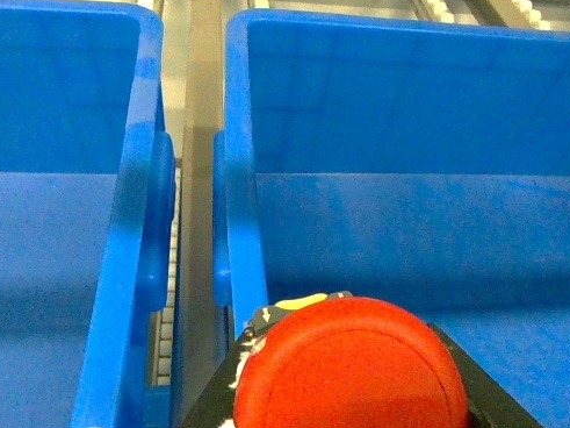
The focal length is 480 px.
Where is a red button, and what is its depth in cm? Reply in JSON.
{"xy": [348, 406], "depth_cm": 6.8}
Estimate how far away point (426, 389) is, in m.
0.069
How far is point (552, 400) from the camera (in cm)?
36.2
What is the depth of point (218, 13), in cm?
61.7
